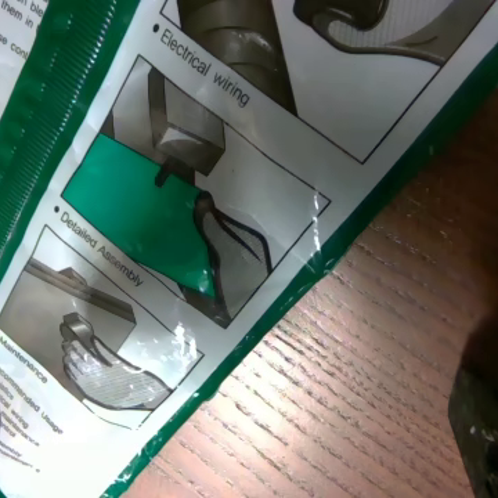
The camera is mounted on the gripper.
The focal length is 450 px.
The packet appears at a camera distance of 10.5 cm.
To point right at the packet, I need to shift 2.0 cm to the left and 4.4 cm up.
